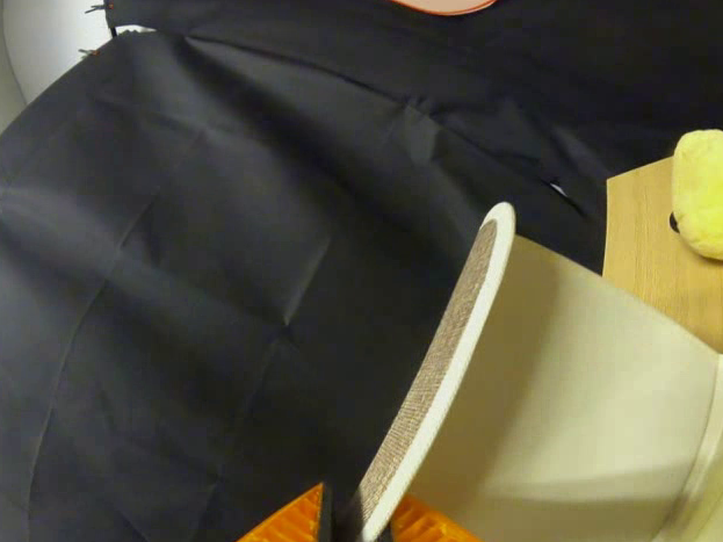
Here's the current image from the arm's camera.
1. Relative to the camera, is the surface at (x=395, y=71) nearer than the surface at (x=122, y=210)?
No.
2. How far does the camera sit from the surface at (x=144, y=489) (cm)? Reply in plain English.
Maybe 48.1 centimeters.
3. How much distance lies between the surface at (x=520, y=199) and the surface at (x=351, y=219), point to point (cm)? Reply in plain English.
The distance is about 38.3 centimeters.
